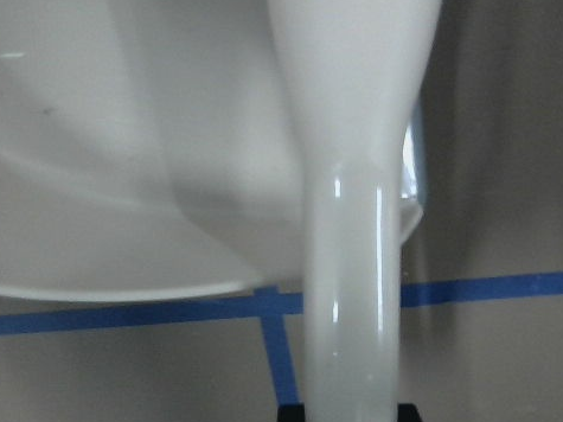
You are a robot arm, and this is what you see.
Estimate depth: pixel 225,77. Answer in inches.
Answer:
7 inches
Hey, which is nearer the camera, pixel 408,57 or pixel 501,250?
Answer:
pixel 408,57
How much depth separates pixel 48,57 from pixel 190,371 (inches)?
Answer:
2 inches
